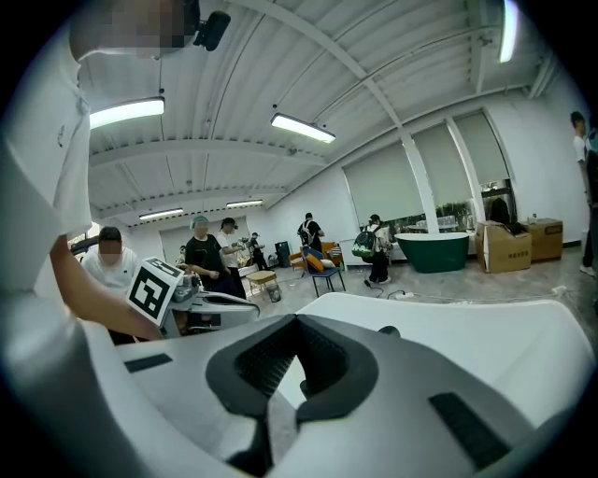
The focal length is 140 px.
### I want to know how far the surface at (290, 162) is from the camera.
3.06 meters

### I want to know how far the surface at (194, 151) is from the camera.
1.52 meters

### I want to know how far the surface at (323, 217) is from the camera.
3.90 meters

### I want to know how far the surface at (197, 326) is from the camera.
0.15 meters

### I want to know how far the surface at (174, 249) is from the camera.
3.56 meters

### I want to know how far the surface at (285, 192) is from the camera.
4.40 meters

